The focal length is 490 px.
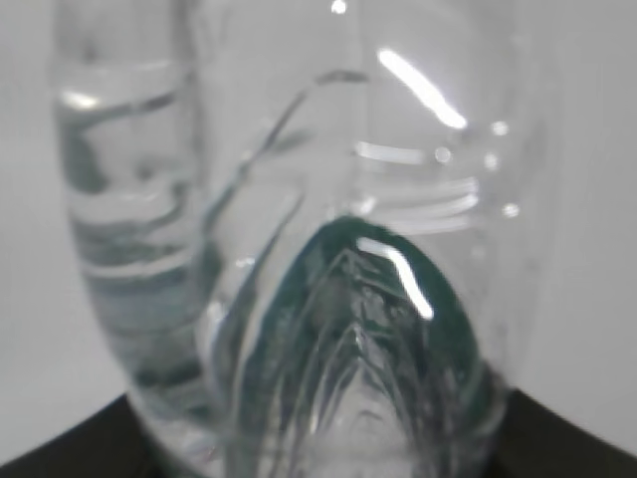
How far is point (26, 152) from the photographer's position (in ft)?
0.882

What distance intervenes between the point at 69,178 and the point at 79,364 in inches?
4.78

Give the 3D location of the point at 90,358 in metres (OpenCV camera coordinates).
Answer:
(-0.155, 0.093, 0.330)

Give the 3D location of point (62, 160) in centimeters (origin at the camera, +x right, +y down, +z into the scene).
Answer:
(-15.4, -3.6, 29.3)

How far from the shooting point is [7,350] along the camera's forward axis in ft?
0.868

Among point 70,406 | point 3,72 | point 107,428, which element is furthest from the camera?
point 70,406

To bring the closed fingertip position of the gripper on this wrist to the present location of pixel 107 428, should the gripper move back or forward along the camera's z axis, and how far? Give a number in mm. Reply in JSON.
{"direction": "back", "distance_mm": 51}

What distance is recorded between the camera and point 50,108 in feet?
0.930

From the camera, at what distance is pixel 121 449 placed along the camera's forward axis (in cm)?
6.5

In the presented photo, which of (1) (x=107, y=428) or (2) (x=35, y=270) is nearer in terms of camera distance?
(1) (x=107, y=428)

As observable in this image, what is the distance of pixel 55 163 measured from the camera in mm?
289

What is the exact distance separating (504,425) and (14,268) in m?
0.275

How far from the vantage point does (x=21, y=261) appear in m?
0.271

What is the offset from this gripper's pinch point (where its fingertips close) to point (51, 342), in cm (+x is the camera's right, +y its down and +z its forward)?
(-16.0, 4.7, 17.4)

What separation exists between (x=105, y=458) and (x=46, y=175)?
0.263 metres

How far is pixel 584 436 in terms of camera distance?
68 millimetres

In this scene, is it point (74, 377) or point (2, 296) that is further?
point (74, 377)

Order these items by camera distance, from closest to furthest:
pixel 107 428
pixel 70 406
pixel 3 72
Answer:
pixel 107 428 < pixel 3 72 < pixel 70 406

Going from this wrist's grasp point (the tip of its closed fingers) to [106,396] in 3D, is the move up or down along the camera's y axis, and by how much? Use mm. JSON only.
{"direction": "down", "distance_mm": 100}

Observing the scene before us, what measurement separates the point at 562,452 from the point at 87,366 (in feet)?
1.085

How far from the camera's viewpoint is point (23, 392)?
277mm

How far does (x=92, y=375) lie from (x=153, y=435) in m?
0.305

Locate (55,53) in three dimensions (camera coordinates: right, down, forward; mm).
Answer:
(-152, -96, 283)

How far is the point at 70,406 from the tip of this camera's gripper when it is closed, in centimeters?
26.6

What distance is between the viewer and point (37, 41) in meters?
0.271
